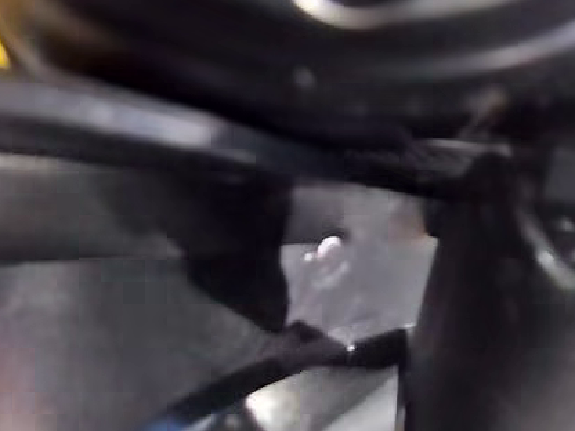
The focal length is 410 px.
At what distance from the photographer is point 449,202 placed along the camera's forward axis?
0.215 ft

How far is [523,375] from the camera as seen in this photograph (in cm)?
5.5

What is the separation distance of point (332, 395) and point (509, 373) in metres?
0.05

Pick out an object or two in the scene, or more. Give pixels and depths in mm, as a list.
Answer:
- glossy housing (109, 376): 74 mm

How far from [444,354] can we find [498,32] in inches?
1.97

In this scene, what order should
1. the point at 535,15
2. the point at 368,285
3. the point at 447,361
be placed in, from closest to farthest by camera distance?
1. the point at 535,15
2. the point at 447,361
3. the point at 368,285

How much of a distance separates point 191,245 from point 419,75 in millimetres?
42

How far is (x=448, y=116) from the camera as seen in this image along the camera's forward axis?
5.6 centimetres

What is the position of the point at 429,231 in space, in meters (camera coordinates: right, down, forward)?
(0.029, 0.003, 0.083)

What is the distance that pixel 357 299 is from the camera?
0.293 feet

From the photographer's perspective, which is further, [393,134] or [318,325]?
[318,325]

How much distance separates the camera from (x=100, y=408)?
0.247 feet

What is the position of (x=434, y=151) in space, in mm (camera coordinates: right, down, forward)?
(23, -10, 63)

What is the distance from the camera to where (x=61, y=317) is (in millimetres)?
68

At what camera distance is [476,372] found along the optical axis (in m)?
0.06

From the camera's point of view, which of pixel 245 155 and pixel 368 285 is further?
pixel 368 285

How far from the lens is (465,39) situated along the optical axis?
50 millimetres
